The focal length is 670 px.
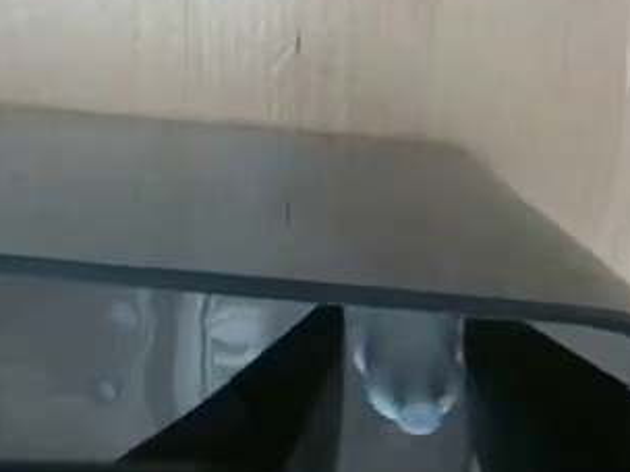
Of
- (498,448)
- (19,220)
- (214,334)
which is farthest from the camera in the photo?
(214,334)

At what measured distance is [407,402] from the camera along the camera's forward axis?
108mm

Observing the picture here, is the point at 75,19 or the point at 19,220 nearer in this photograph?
the point at 19,220

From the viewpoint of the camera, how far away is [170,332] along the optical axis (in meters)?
0.146

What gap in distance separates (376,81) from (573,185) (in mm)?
45

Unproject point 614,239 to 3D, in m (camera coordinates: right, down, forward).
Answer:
(0.061, 0.001, 0.136)

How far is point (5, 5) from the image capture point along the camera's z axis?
12.6cm

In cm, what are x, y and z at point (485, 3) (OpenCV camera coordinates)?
(3.1, -4.3, 12.1)

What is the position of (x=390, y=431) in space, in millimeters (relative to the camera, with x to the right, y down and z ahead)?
(17, 44, 152)

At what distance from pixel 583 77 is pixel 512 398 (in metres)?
0.071

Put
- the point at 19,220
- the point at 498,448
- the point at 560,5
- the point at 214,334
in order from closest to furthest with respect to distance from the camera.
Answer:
1. the point at 19,220
2. the point at 498,448
3. the point at 560,5
4. the point at 214,334

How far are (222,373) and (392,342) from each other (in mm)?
54

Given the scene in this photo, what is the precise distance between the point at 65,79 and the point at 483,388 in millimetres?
97

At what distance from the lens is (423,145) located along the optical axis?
12.7 cm

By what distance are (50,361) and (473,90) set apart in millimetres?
108

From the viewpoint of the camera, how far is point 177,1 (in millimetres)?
124

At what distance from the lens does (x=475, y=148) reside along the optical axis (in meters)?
0.131

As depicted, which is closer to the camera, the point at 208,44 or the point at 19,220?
the point at 19,220

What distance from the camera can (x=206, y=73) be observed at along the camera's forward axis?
5.07 inches

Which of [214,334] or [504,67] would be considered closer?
[504,67]

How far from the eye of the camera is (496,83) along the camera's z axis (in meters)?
0.126

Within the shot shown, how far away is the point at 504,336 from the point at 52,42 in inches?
3.90

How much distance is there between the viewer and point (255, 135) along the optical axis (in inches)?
4.84
